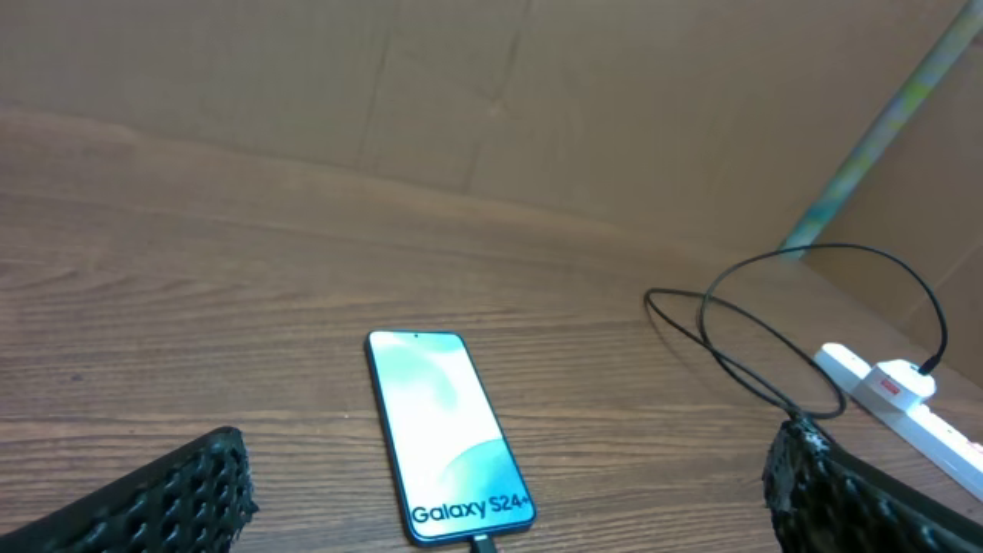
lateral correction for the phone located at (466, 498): Left
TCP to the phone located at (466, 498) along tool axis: 12.1 centimetres
